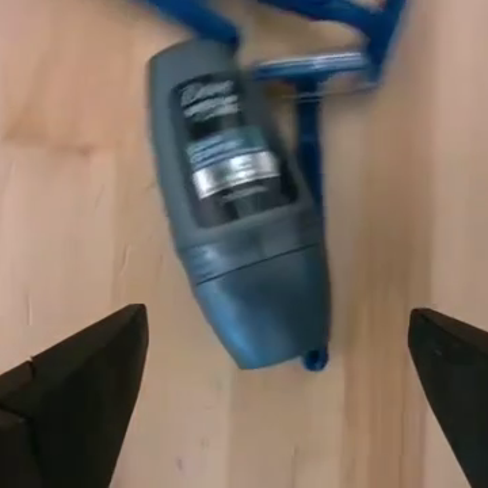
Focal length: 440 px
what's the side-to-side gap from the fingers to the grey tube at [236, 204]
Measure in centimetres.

Left by 1.1 cm.

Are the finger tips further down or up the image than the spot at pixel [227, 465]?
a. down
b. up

b

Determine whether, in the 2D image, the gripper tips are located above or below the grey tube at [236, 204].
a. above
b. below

b

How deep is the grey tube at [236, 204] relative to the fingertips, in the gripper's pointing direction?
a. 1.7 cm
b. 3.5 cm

b

